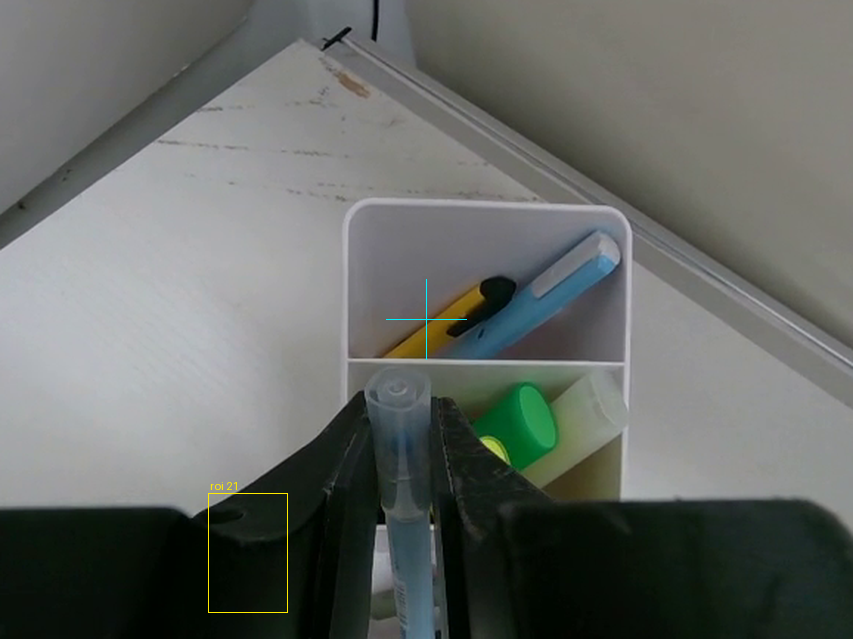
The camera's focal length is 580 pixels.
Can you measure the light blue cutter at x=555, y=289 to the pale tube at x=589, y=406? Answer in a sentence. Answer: The actual distance between the light blue cutter at x=555, y=289 and the pale tube at x=589, y=406 is close to 44mm.
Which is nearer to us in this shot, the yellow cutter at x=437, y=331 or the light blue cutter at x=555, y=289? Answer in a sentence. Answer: In this photo, of the yellow cutter at x=437, y=331 and the light blue cutter at x=555, y=289, the one closer to the camera is the light blue cutter.
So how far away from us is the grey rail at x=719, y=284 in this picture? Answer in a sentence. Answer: The grey rail at x=719, y=284 lies at roughly 361mm from the camera.
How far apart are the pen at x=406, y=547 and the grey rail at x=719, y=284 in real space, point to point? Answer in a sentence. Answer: The pen at x=406, y=547 and the grey rail at x=719, y=284 sit about 299mm from each other.
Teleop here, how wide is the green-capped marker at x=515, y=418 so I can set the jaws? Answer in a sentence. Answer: Edge to edge, the green-capped marker at x=515, y=418 spans 21mm.
